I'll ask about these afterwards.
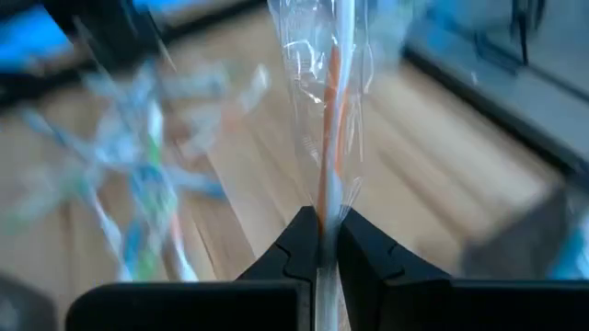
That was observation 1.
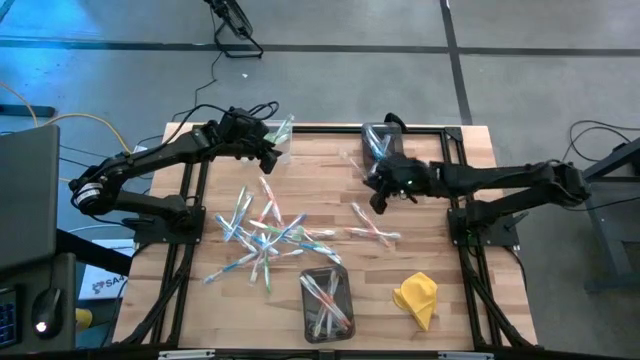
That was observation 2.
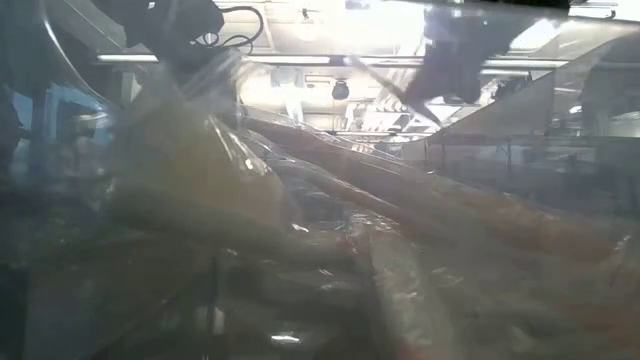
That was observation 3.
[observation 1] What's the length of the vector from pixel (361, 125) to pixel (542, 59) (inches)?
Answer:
about 73.3 in
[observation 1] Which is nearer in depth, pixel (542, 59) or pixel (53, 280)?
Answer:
pixel (53, 280)
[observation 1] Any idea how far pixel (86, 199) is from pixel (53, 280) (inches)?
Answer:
about 3.7 in
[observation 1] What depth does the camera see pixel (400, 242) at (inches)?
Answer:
about 11.5 in
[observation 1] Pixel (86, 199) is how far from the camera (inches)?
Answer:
about 14.2 in
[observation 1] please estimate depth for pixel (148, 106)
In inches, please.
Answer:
about 17.0 in
